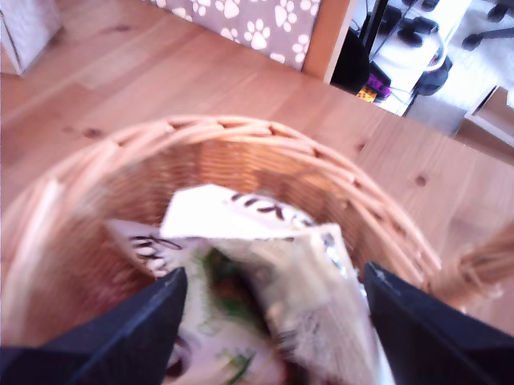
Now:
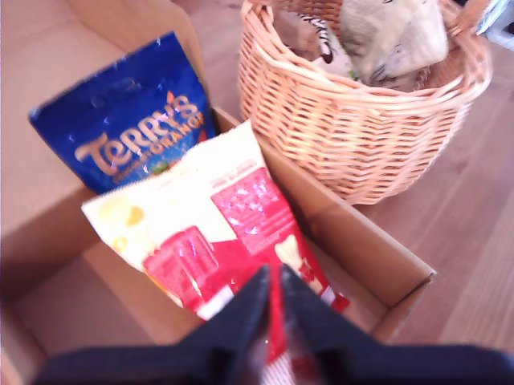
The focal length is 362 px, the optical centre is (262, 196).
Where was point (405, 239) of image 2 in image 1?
out of view
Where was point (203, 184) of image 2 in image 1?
out of view
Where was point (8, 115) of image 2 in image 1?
out of view
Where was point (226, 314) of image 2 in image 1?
on the gripper
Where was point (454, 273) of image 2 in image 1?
out of view
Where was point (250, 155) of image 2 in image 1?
out of view
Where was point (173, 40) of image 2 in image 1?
out of view
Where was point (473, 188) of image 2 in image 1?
out of view
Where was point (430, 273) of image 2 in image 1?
out of view
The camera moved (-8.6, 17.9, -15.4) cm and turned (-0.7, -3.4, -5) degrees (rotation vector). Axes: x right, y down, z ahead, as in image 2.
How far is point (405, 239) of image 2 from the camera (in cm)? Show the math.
In image 1: out of view, so can't triangulate
Depth ≈ 30.7 cm
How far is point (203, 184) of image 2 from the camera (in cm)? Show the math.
In image 1: out of view, so can't triangulate
Depth ≈ 23.7 cm
